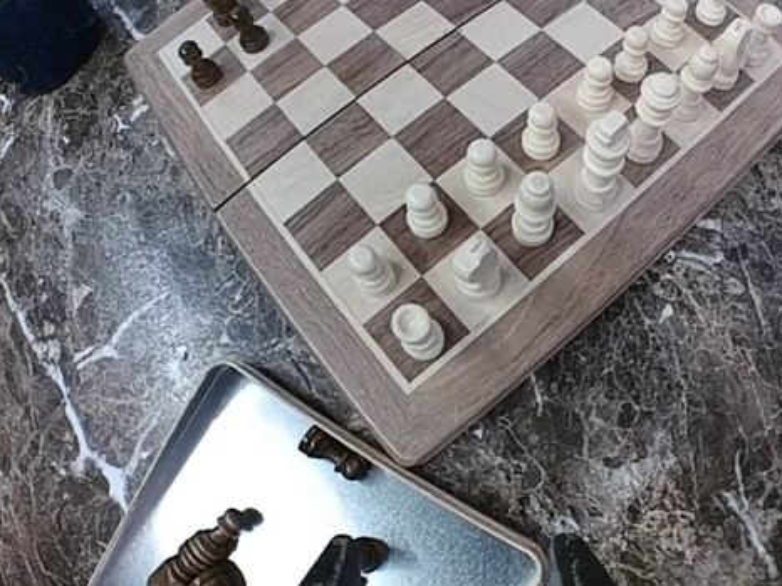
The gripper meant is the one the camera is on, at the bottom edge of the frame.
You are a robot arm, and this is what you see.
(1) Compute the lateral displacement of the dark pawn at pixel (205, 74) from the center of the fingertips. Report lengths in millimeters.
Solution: Laterally, the dark pawn at pixel (205, 74) lies away from the gripper tips by 129 millimeters to the left.
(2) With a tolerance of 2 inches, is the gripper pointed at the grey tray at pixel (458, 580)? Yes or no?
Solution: no
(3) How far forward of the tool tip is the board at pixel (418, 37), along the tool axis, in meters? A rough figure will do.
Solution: The approach-axis offset between the TCP and the board at pixel (418, 37) is 0.23 meters.
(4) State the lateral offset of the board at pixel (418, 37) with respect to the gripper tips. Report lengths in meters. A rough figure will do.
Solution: The off-center distance of the board at pixel (418, 37) from the gripper centerline is 0.02 meters to the left.
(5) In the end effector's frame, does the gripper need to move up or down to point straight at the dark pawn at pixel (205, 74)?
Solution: In the end effector's frame, pointing straight at the dark pawn at pixel (205, 74) requires the gripper to move up.
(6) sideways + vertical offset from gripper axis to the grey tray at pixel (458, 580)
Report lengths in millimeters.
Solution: To line the gripper up with the grey tray at pixel (458, 580) in its own frame, it should move 2 millimeters to the right and 118 millimeters down.
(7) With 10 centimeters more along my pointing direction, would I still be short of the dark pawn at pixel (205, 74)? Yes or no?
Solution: yes
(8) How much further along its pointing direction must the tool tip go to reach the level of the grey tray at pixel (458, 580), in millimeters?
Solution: The forward offset of the grey tray at pixel (458, 580) from the gripper's fingertips along the tool axis is 75 millimeters.
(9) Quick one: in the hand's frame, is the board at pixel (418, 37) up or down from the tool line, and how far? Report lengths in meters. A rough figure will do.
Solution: The up/down move of the end effector in its own frame that lines it up with the board at pixel (418, 37) is 0.07 meters up.
